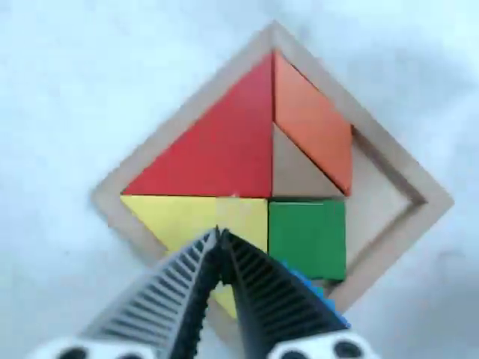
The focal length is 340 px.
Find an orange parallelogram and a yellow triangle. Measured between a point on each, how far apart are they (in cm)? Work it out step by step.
Orange parallelogram: pixel (314, 120), depth ≈ 15.1 cm
Yellow triangle: pixel (187, 217), depth ≈ 15.0 cm
Gap in the image plane ≈ 7.1 cm
Depth gap = 15.1 − 15.0 = 0.1 cm
Distance = √(gap in the image plane² + depth gap²) = √(7.1² + 0.1²) = 7.1 cm
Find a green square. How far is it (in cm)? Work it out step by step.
Position in the image: (307, 235)
Edges: (307, 199), (307, 277)
Apparent span = 277 − 199 = 78 px
Physical span ≈ 3.4 cm
Distance from the camera = focal length × physical span ÷ apparent span = 340 × 3.4 ÷ 78 = 14.8 cm
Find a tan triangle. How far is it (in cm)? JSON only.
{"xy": [296, 171], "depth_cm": 15.1}
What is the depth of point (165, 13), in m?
0.16
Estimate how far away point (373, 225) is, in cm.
15.7
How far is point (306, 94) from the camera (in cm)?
15.2
